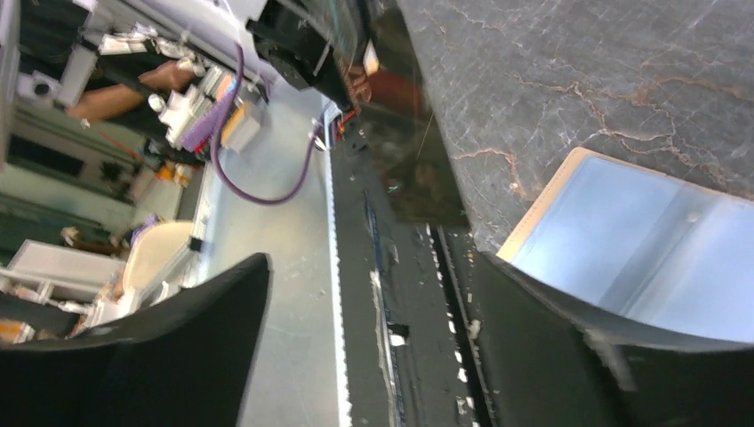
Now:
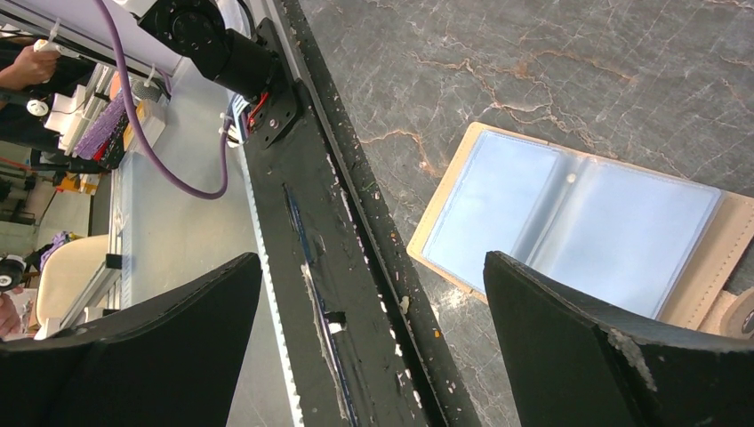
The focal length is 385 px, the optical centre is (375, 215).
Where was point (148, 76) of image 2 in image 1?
[253, 82]
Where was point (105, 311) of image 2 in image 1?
[180, 288]
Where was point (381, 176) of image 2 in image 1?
[465, 193]
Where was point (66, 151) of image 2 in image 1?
[172, 143]
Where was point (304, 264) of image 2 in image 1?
[374, 271]
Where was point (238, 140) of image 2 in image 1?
[325, 146]
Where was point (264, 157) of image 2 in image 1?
[349, 164]
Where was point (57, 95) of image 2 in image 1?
[173, 92]
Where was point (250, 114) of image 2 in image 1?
[340, 122]
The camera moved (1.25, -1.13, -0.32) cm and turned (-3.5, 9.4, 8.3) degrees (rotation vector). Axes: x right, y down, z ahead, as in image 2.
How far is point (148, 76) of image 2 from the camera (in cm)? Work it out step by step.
Match in image 1: (253, 82)
Lens distortion: small
Corrected for the turn = (253, 82) rotated by (3.5, -9.4, -8.3) degrees = (153, 70)
Shift in y = 70 - 76 = -6 px, too small to triangulate
Depth ≈ 71.9 cm
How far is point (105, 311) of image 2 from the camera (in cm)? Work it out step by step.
Match in image 1: (180, 288)
Lens distortion: small
Corrected for the turn = (180, 288) rotated by (3.5, -9.4, -8.3) degrees = (109, 305)
Shift in y = 305 - 311 = -6 px, too small to triangulate
Depth ≈ 69.8 cm
